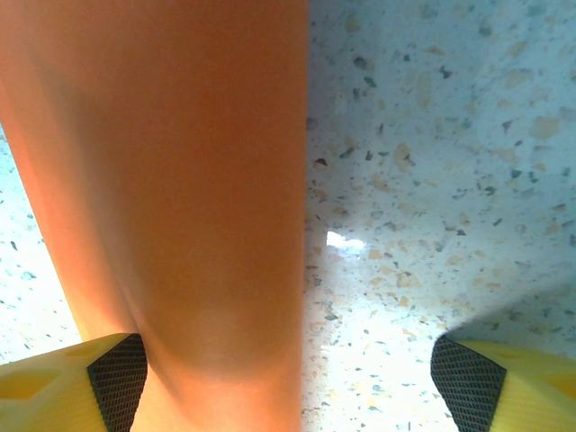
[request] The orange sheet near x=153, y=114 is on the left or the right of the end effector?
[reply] left
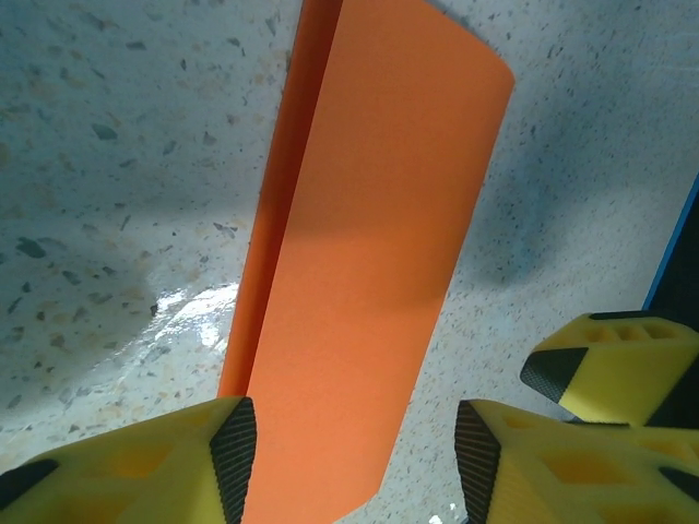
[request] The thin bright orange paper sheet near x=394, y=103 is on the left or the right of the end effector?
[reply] right
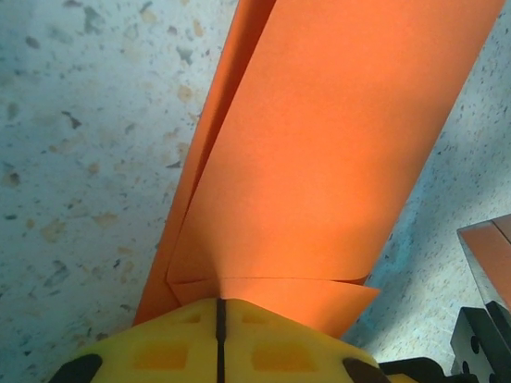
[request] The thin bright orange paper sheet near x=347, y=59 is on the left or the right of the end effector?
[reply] right
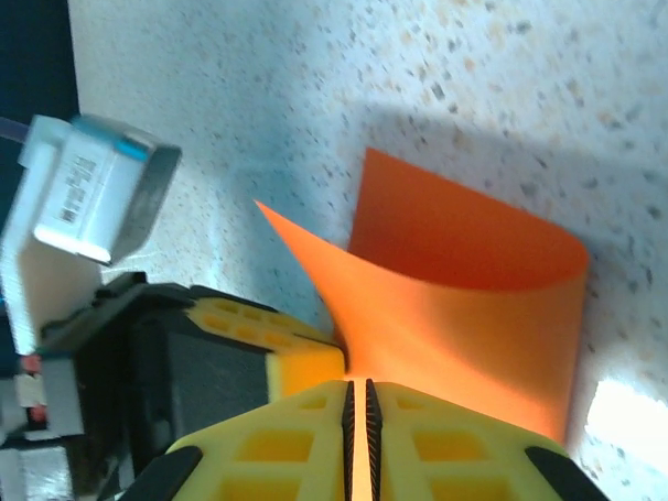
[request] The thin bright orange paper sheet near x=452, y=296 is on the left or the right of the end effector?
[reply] right
